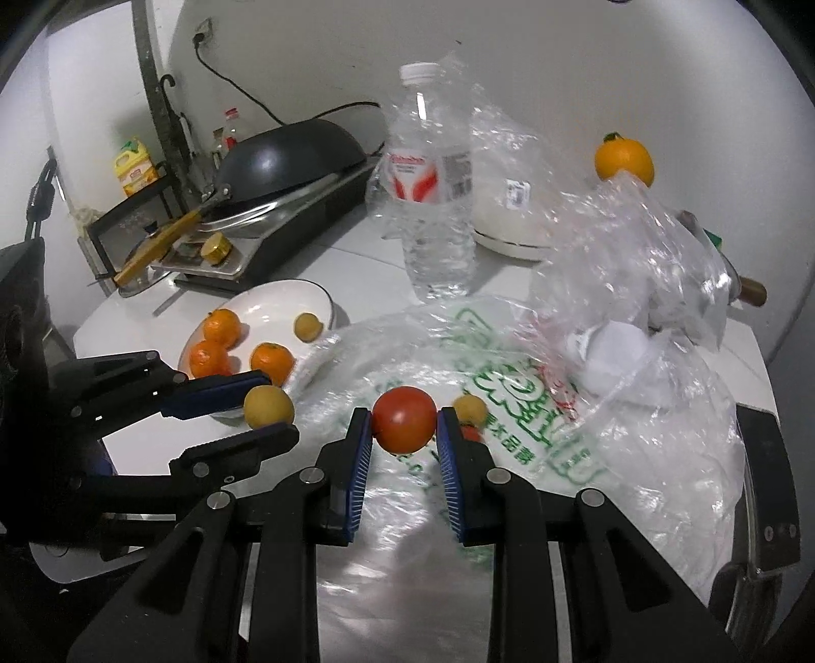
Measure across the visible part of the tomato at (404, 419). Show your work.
Actual span ≈ 2.8 cm
Endpoints: (404, 386), (404, 455)
Span in the image = 455 − 386 = 69 px
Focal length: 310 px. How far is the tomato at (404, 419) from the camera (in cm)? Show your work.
Distance from the camera = focal length × actual span ÷ span in the image = 310 × 2.8 ÷ 69 = 12.6 cm
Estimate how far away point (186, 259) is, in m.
0.378
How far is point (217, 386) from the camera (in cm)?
13.2
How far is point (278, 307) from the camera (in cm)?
33.4
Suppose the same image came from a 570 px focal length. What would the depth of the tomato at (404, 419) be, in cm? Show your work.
Distance from the camera = focal length × actual span ÷ span in the image = 570 × 2.8 ÷ 69 = 23.1 cm
